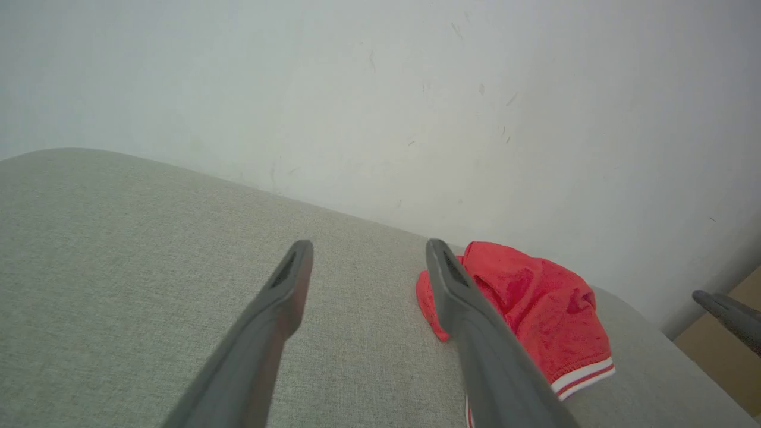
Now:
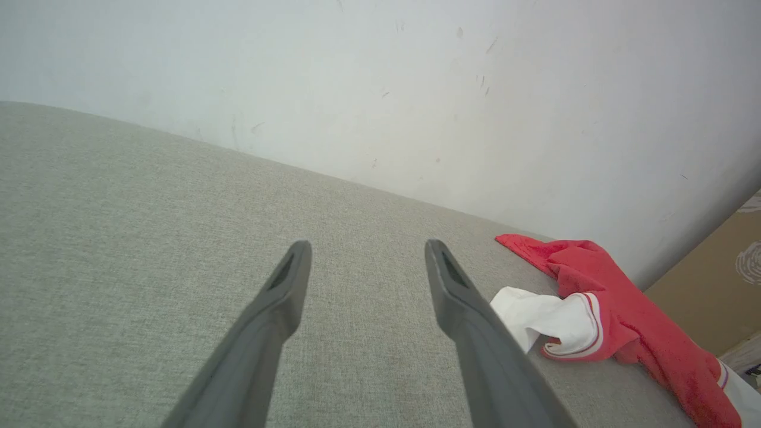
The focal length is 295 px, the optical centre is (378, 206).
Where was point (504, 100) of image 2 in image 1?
[524, 148]
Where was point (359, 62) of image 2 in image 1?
[388, 115]
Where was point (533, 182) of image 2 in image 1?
[556, 225]
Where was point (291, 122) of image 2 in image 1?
[323, 167]
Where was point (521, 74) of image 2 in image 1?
[540, 124]
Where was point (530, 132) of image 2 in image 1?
[551, 177]
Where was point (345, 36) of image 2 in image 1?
[375, 93]
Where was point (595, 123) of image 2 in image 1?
[616, 169]
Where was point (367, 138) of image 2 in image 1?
[393, 182]
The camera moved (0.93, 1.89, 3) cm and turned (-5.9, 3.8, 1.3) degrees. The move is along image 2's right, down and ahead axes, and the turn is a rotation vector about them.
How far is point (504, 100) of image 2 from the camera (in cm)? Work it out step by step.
Same point in image 1: (524, 148)
Lens distortion: small
With the camera's turn undone = (524, 148) rotated by (5.9, -3.8, -1.3) degrees = (502, 115)
Shift in y = 115 - 100 = 15 px
Pixels from centre = 115 - 206 = -91 px
Depth = (focal length * move down - pixels from centre * move ahead) / shift = (295 * 1.89 - (-91) * 3) / 15 = (557.55 - (-273)) / 15 = 830.55 / 15 = 55.4 cm
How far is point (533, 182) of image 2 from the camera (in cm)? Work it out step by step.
Same point in image 1: (556, 225)
Lens distortion: small
With the camera's turn undone = (556, 225) rotated by (5.9, -3.8, -1.3) degrees = (530, 191)
Shift in y = 191 - 182 = 9 px, too small to triangulate
Depth ≈ 67.2 cm
